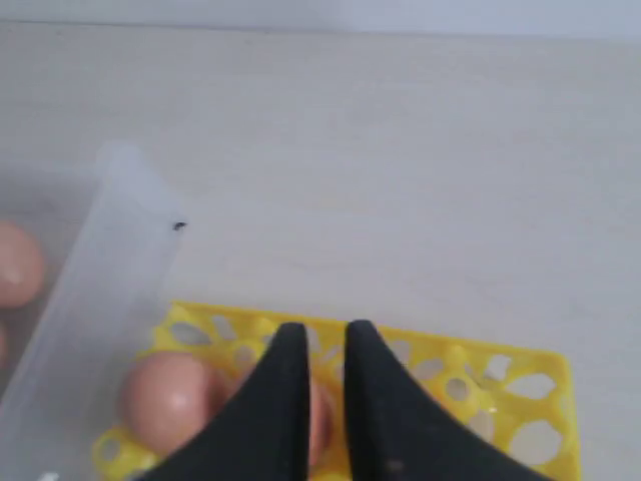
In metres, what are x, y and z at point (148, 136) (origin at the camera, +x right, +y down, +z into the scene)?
(-0.123, -0.060, 0.357)

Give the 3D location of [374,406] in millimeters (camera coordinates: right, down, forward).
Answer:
(9, 30, 80)

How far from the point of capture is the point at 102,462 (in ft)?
0.683

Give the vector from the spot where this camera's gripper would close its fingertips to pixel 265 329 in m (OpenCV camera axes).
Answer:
(-0.028, 0.020, 0.123)

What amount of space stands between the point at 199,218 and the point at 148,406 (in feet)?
0.478

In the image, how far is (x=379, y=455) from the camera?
2.62 inches

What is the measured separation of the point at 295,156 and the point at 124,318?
14.8 cm

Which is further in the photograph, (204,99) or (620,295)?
(204,99)

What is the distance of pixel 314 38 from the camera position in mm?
392

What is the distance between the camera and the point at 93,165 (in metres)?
0.348

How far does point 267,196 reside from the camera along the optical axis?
324mm

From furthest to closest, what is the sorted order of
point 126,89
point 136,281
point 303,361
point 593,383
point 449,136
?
point 126,89 > point 449,136 > point 136,281 > point 593,383 > point 303,361

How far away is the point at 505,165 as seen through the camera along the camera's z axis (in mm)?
320

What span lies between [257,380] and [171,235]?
24.1 centimetres

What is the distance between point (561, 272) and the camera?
282mm

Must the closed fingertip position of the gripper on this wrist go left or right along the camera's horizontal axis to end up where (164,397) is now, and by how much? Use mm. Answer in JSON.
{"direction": "left", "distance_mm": 62}

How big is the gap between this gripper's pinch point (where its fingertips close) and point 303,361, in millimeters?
24

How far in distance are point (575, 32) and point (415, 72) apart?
0.390ft

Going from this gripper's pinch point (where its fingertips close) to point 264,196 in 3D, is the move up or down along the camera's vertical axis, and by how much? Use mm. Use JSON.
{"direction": "up", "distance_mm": 49}

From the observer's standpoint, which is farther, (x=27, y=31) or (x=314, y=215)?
(x=27, y=31)

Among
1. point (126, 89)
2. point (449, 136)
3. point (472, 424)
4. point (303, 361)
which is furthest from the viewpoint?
point (126, 89)

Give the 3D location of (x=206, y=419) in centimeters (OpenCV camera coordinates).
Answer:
(-4.5, 8.0, 19.9)

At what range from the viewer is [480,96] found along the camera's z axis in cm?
34.9

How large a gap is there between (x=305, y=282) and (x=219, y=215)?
74 mm

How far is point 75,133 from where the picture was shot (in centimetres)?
36.4

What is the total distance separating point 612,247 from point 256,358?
0.212 metres

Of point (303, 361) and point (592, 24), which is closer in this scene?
point (303, 361)
